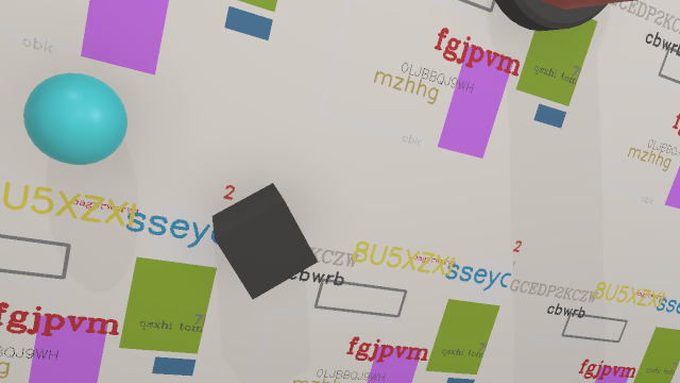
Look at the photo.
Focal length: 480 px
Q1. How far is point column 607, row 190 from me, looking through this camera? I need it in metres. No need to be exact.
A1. Around 0.35 m.

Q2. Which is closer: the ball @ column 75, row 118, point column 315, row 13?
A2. The ball @ column 75, row 118.

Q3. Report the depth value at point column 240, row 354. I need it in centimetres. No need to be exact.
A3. Around 30 cm.

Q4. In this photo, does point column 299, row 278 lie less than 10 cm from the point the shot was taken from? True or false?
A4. False.

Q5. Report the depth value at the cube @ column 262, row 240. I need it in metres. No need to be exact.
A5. Around 0.25 m.

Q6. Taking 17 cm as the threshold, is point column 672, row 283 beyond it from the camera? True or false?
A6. True.

